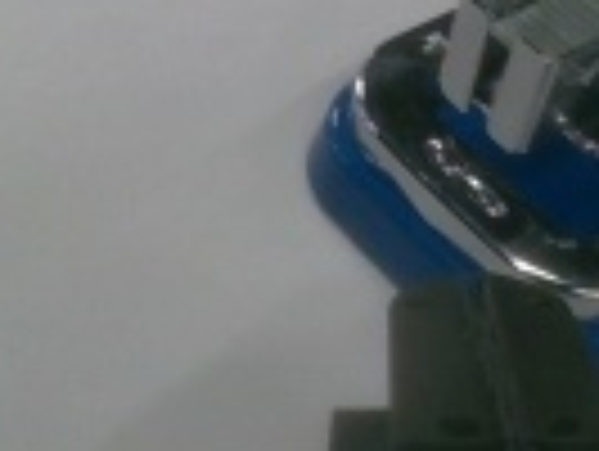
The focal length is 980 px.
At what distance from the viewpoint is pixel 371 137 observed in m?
0.132

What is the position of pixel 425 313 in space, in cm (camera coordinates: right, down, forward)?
(1.2, 0.9, 9.4)

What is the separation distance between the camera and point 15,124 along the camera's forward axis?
0.148 m

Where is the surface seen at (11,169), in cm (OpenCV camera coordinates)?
(-4.0, -0.8, 14.3)

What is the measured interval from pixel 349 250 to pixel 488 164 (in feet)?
0.079

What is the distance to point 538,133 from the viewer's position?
115 mm

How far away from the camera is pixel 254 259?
13.6 cm

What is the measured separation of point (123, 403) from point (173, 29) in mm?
68

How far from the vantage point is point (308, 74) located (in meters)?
0.159

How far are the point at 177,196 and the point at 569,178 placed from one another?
55 mm

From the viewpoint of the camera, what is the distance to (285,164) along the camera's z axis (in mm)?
147

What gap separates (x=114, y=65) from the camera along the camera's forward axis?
0.516ft

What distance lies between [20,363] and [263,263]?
34 mm

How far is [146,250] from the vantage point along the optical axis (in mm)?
136

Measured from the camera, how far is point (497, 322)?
0.090 m

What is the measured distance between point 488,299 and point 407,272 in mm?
38

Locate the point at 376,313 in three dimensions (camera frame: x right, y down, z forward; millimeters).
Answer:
(11, 12, 132)
